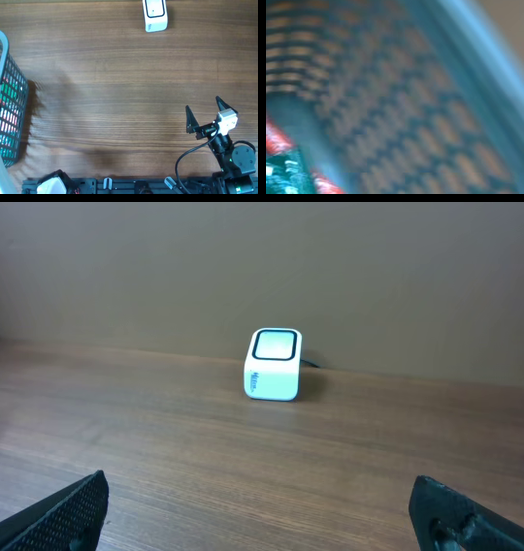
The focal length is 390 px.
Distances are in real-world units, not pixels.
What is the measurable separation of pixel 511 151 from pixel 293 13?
213 millimetres

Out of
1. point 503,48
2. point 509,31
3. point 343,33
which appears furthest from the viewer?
point 509,31

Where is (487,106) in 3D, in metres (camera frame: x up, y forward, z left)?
(-0.006, 0.272, -0.060)

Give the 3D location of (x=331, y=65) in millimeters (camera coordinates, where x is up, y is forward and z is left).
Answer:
(33, 401, 67)

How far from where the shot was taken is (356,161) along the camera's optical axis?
16.40 inches

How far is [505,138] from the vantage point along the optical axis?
0.873 ft

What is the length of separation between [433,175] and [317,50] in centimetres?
17.0

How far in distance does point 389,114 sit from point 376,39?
0.228 ft

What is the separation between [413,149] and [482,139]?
7.7 cm

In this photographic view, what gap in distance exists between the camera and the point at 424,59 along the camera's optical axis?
1.000 feet

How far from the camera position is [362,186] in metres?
0.419

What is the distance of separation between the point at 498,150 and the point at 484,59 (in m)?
0.061

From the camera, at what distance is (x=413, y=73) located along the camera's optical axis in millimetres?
318

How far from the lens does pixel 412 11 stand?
29.5cm

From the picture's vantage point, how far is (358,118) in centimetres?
39.5

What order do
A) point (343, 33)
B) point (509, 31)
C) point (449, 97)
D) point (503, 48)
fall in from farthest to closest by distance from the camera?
1. point (509, 31)
2. point (343, 33)
3. point (449, 97)
4. point (503, 48)

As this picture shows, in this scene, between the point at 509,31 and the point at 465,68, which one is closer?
the point at 465,68

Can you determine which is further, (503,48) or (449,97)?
(449,97)

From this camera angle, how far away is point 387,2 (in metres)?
0.309

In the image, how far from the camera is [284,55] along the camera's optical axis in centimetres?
39.0

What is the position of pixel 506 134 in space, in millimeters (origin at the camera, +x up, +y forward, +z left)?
(-23, 265, -70)

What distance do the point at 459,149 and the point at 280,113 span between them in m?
0.240
